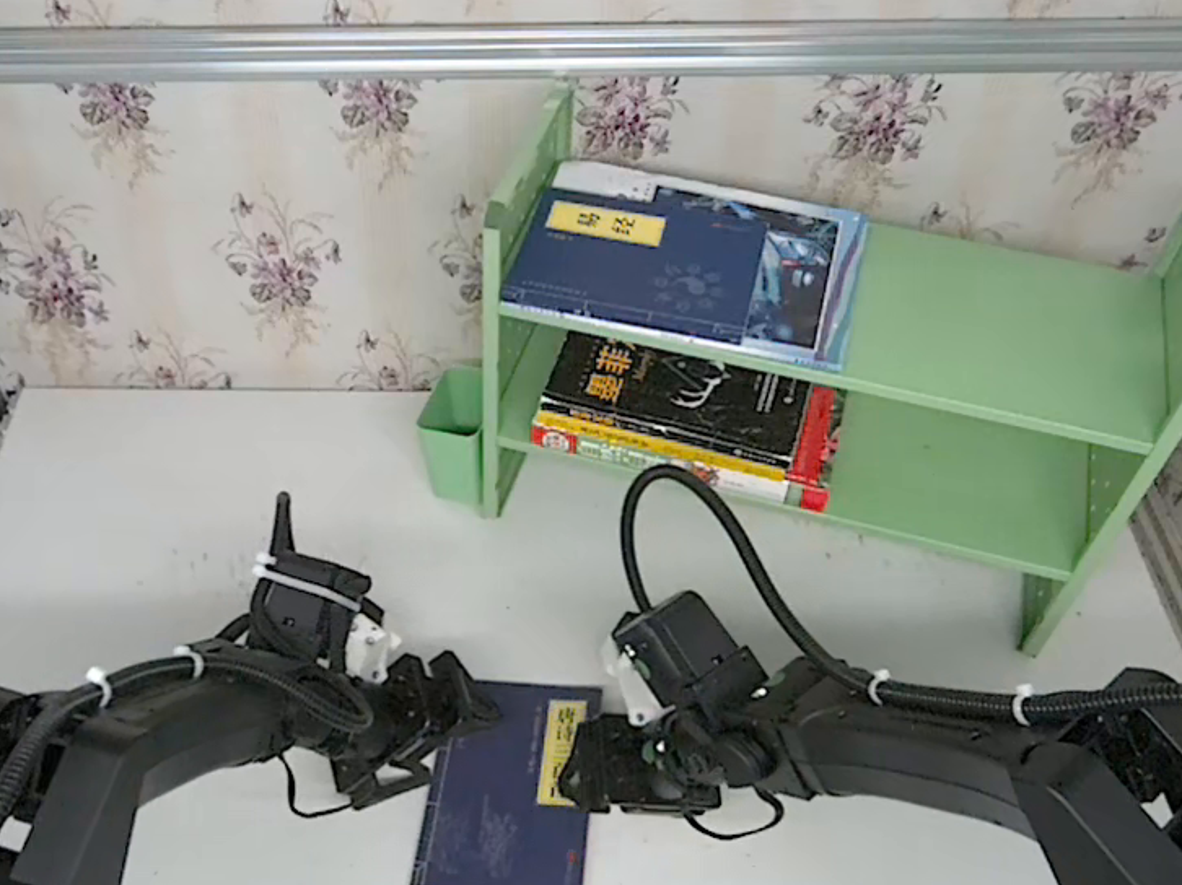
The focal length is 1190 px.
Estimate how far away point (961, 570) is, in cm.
110.5
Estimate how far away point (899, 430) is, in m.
1.041
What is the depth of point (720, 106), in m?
1.083
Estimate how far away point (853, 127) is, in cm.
109.2
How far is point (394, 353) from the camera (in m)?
1.250
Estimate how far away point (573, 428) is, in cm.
99.6
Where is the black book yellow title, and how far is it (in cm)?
(640, 386), 99.7 cm
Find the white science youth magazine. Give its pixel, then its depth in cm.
(805, 277), 93.8 cm
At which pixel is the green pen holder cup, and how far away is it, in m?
(450, 436), 1.077 m
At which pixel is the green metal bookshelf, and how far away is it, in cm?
(974, 399), 85.2 cm
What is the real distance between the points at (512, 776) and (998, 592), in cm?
48.2
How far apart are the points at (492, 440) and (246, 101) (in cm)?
38.1
